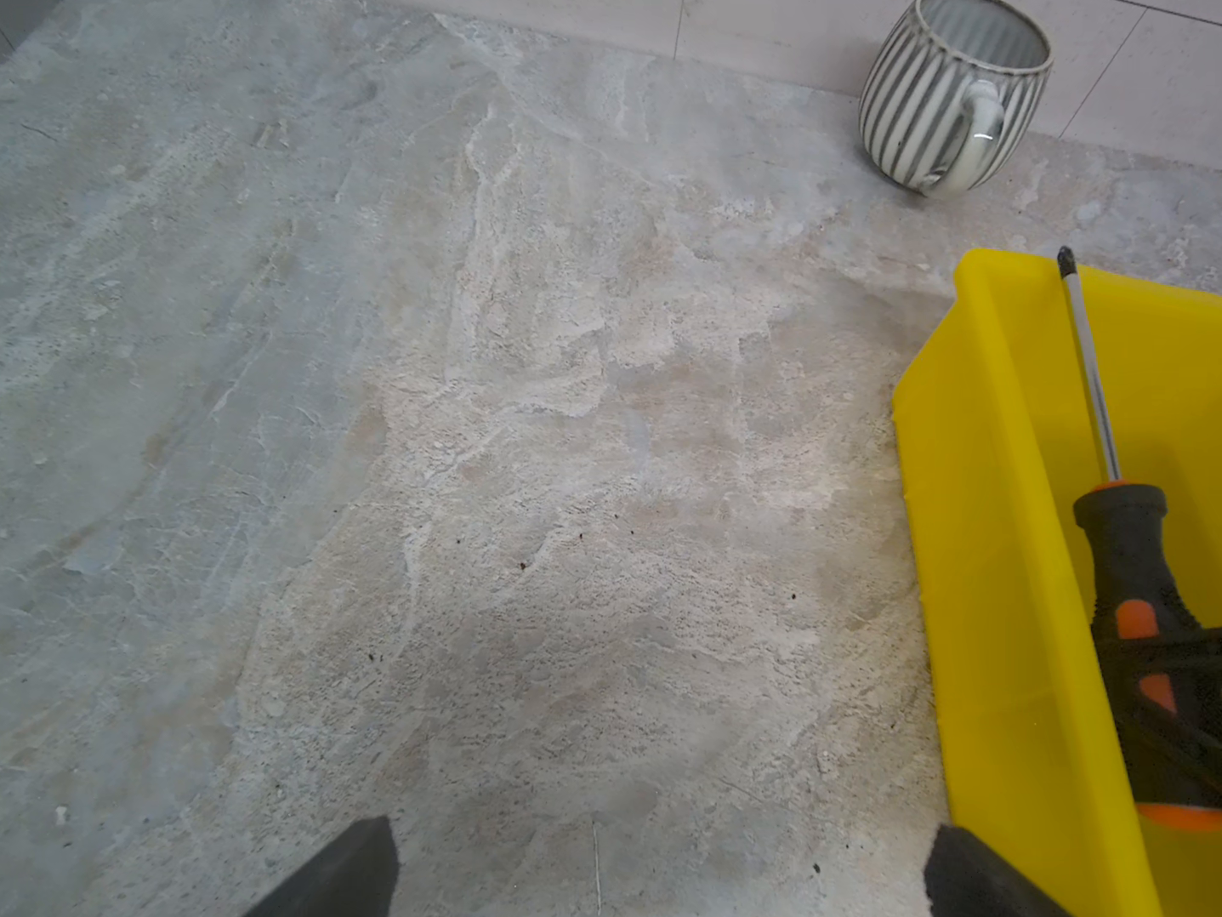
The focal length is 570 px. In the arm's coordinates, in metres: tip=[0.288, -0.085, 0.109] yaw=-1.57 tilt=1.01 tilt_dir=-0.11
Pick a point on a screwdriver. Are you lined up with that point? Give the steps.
Screwdriver: pixel (1128, 561)
Going straight down, the gripper lands at: (624, 831)
Offset right in the picture ≈ 0.167 m
Offset up in the picture ≈ 0.076 m
Picture right, in the arm's axes = (cos(yaw), sin(yaw)) = (cos(-1.57), sin(-1.57)) = (0.001, -1.000)
Picture up, in the arm's axes = (-sin(yaw), cos(yaw)) = (1.000, 0.001)
Move = offset right * picture right + offset up * picture up = 0.167 * (0.001, -1.000) + 0.076 * (1.000, 0.001) = (0.076, -0.167) m
Goal = tip + move = (0.288, -0.085) + (0.076, -0.167) = (0.364, -0.252) m
Distance to move = sqrt(0.076^2 + (-0.167)^2) = 0.183 m
Lined up (within 0.02 m)? 0.183 >= 0.02, so no
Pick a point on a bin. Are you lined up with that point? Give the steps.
Bin: pixel (997, 507)
Going straight down, the gripper lands at: (624, 831)
Offset right in the picture ≈ 0.113 m
Offset up in the picture ≈ 0.086 m
Picture right, in the arm's axes = (cos(yaw), sin(yaw)) = (cos(-1.57), sin(-1.57)) = (0.001, -1.000)
Picture up, in the arm's axes = (-sin(yaw), cos(yaw)) = (1.000, 0.001)
Move = offset right * picture right + offset up * picture up = 0.113 * (0.001, -1.000) + 0.086 * (1.000, 0.001) = (0.086, -0.113) m
Goal = tip + move = (0.288, -0.085) + (0.086, -0.113) = (0.374, -0.198) m
Distance to move = sqrt(0.086^2 + (-0.113)^2) = 0.142 m
Lined up (within 0.02 m)? 0.142 >= 0.02, so no
